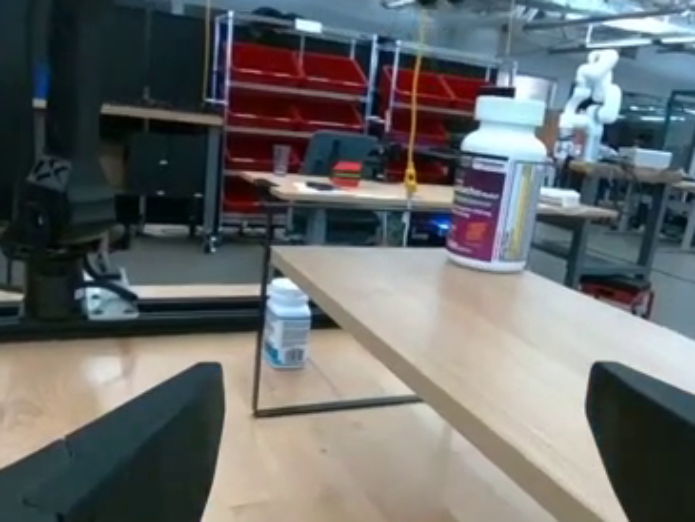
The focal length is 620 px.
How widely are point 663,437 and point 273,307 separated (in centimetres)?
51.5

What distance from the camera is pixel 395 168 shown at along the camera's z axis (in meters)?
3.452

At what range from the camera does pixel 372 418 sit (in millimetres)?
525

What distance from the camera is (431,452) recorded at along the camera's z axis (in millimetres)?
483

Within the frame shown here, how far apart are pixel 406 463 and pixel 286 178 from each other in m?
2.445

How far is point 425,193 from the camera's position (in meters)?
2.682

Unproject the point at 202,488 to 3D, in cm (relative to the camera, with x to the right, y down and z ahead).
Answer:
(-2.2, 3.5, 9.3)

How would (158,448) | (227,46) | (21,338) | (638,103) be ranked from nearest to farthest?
(158,448) → (21,338) → (227,46) → (638,103)

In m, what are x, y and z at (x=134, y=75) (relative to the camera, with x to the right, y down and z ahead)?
(-1.253, -1.089, 3.629)

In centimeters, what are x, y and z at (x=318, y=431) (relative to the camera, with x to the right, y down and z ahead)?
(-2.3, 13.8, 49.4)

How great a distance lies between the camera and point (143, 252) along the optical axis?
11.649 ft

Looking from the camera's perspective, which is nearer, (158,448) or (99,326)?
(158,448)

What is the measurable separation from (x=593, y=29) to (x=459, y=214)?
17.094ft

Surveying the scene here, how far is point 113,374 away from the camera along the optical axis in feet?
1.811

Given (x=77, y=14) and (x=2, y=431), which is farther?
(x=77, y=14)

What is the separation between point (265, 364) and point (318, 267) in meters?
0.219

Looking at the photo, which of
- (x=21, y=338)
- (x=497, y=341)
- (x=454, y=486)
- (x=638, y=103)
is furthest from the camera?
(x=638, y=103)

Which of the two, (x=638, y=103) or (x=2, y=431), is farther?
(x=638, y=103)

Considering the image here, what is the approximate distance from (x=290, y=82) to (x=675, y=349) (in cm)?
391.2

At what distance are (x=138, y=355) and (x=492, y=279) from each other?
13.89 inches

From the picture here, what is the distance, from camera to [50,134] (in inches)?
22.94

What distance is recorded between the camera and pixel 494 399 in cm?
25.0

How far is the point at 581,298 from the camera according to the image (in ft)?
1.407
